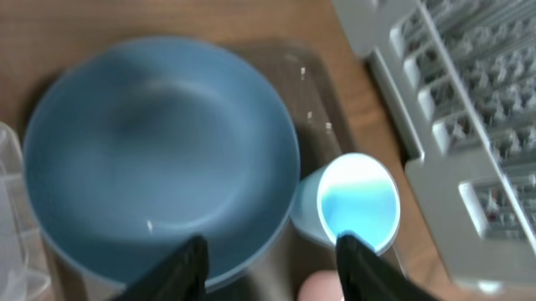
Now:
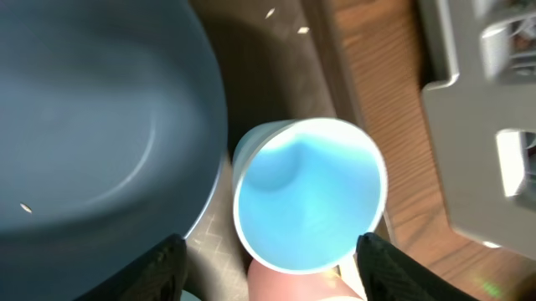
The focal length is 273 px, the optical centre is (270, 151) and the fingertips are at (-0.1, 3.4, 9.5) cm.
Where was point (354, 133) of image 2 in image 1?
[375, 168]
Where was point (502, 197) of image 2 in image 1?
[476, 236]
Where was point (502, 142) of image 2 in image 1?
[463, 193]
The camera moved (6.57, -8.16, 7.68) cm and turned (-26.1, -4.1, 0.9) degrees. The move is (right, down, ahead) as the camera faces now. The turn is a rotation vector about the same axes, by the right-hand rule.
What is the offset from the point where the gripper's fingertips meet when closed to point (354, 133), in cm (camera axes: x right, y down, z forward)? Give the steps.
Same point in image 1: (375, 168)
Lens distortion: small
Corrected for the turn = (375, 168) rotated by (26.1, 4.1, -0.9) degrees = (408, 34)
Shift in y = 34 - 133 = -99 px
Pixels from centre = 34 - 151 = -117 px
Depth = (focal length · move down - pixels from centre · move ahead) / shift = (273 · (-8.16) - (-117) · 7.68) / (-99) = (-2227.68 - (-898.56)) / (-99) = -1329.12 / (-99) = 13.4 cm
Right of the camera = (x - centre x) · depth / focal length = (354 - 270) · 13.4 / 273 = 4.1 cm
Down from the camera = (y - centre y) · depth / focal length = (133 - 151) · 13.4 / 273 = -0.9 cm
Offset = (right, down, depth) - fingertips = (4.1, -0.9, 13.4) - (-0.1, 3.4, 9.5) = (4.2, -4.3, 3.9) cm
Between the fingers? no
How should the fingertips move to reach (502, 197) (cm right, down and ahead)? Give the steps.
Same point in image 1: (476, 236)
Lens distortion: small
Corrected for the turn = (476, 236) rotated by (26.1, 4.1, -0.9) degrees = (501, 106)
Shift in y = 106 - 197 = -91 px
Pixels from centre = 106 - 151 = -45 px
Depth = (focal length · move down - pixels from centre · move ahead) / shift = (273 · (-8.16) - (-45) · 7.68) / (-91) = (-2227.68 - (-345.6)) / (-91) = -1882.08 / (-91) = 20.7 cm
Right of the camera ≈ 17.9 cm
Down from the camera ≈ 3.6 cm
Offset = (right, down, depth) - fingertips = (17.9, 3.6, 20.7) - (-0.1, 3.4, 9.5) = (18.0, 0.2, 11.2) cm
Between the fingers? no
